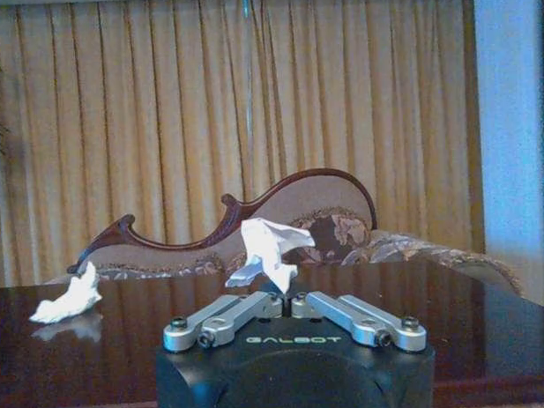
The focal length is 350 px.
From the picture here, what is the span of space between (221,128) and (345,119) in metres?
0.878

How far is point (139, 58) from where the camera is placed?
7.758 ft

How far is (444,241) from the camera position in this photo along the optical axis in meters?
2.515

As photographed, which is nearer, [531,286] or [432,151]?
[531,286]

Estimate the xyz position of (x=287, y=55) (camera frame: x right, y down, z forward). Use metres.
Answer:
(0.112, -1.050, 2.441)

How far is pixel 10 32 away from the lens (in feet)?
7.597

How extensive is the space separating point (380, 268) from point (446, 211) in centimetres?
212.3

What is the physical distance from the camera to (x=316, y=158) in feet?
8.107

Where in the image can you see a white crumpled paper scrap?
[267, 250]

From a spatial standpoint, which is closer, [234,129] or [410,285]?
[410,285]

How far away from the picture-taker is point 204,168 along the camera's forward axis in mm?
2405

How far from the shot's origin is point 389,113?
2.483 meters

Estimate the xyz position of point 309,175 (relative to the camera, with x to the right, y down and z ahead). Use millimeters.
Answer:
(209, -155, 1915)

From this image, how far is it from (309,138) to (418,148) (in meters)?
0.790

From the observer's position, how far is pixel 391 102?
248.2 cm

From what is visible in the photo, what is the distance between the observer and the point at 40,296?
0.615m

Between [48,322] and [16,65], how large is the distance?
258.5cm

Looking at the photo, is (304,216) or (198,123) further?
(198,123)
